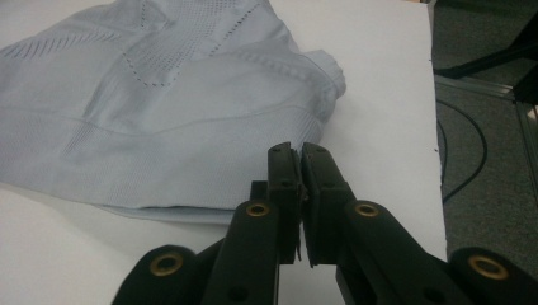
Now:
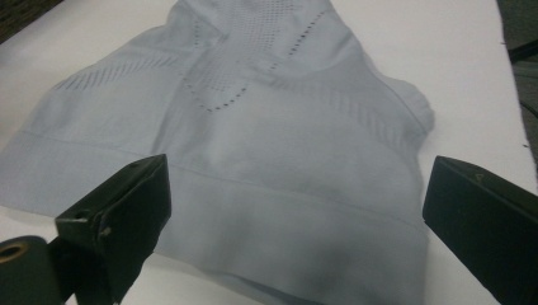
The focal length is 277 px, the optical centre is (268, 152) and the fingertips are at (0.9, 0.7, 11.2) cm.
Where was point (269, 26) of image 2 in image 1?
[213, 16]
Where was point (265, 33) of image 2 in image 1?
[209, 22]
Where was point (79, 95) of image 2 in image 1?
[18, 63]
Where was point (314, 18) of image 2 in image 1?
[251, 8]
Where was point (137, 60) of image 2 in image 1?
[80, 34]
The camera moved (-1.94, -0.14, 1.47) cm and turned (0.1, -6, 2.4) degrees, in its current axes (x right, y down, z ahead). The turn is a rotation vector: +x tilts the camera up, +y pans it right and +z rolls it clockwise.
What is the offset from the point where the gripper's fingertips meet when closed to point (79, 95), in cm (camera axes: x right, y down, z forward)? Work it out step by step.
Same point in image 1: (18, 63)
Lens distortion: too large to triangulate
Depth by eye ≈ 22.1 cm
Right of the camera ≈ -15.3 cm
Down from the camera ≈ -4.5 cm
From the fingertips = (right, down, depth) - fingertips = (-15.3, -4.5, 22.1) - (0.9, 0.7, 11.2) = (-16.2, -5.2, 10.9) cm
Between the fingers? no
